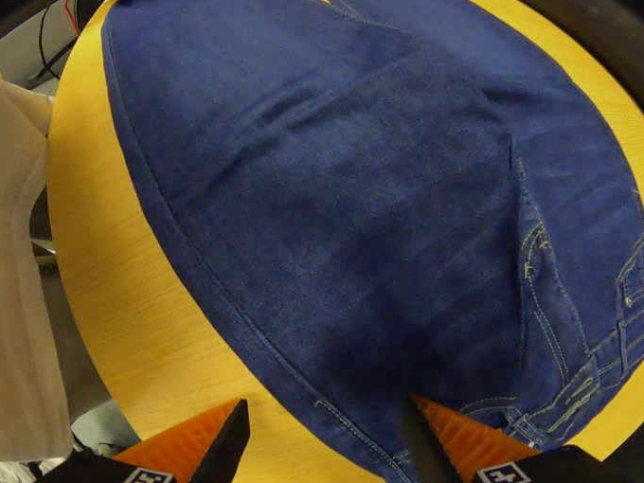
depth from camera for the spot at (x=92, y=343)
[a] 5.0 in [b] 2.3 in [c] 1.1 in
-> a
How far back from the lens is the jeans at pixel (x=362, y=186)?
[a] 8.9 in [b] 2.2 in [c] 3.6 in [d] 5.6 in
-> d
Where along the depth axis is the spot at (x=458, y=164), counting from the camera?
[a] 2.9 in [b] 5.6 in
-> b
How far from the jeans at pixel (x=362, y=186) is the spot at (x=92, y=343)?
[a] 32.9 in [b] 15.1 in [c] 7.0 in
-> c
How far from the camera would you say the spot at (x=434, y=293) is?
[a] 9.2 in [b] 5.3 in
-> b
how far away is the spot at (x=341, y=348) from the camera in this shot
[a] 18.2 in [b] 34.2 in [c] 5.2 in [d] 9.7 in
-> c
